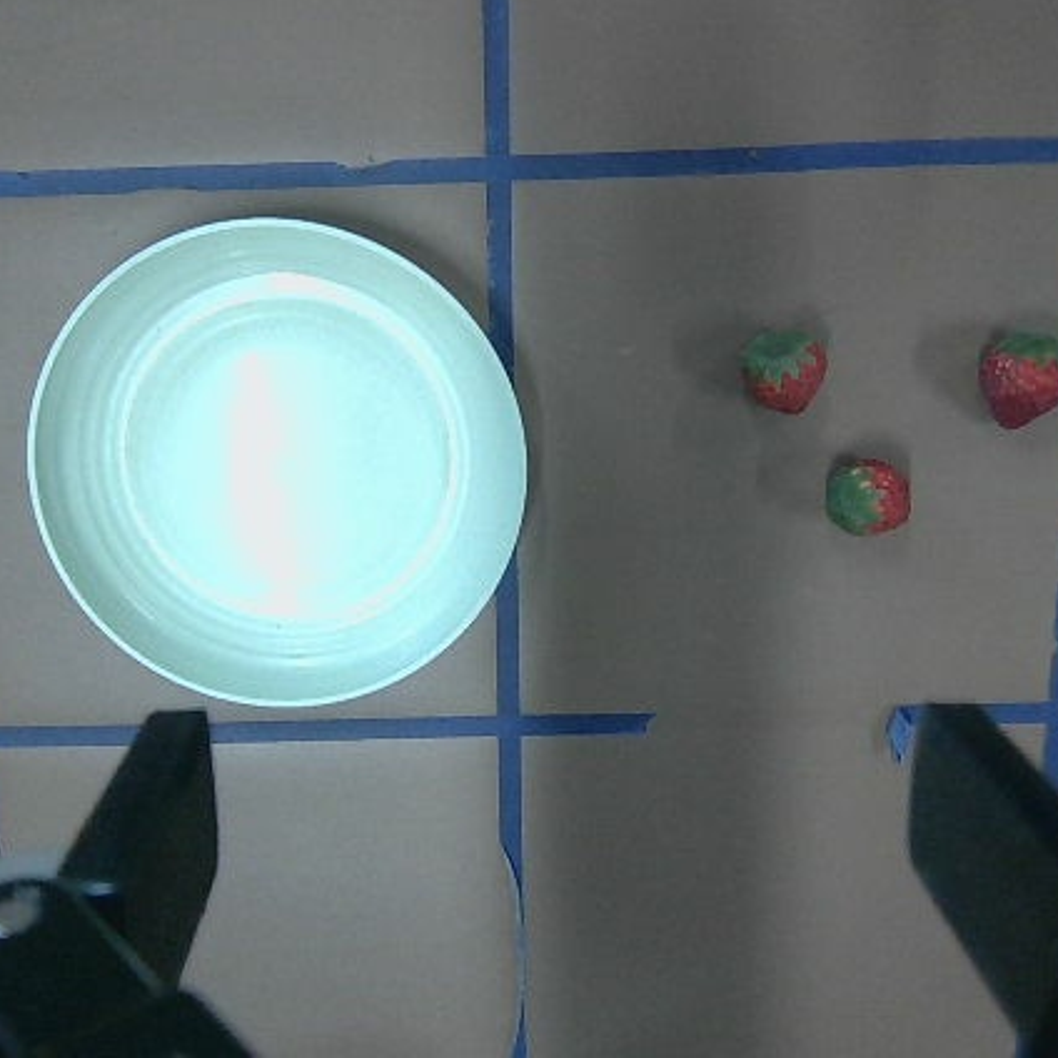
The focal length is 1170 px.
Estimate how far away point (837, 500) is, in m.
0.46
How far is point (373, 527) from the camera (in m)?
0.48
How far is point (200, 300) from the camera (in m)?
0.46
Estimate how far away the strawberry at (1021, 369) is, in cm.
43.7
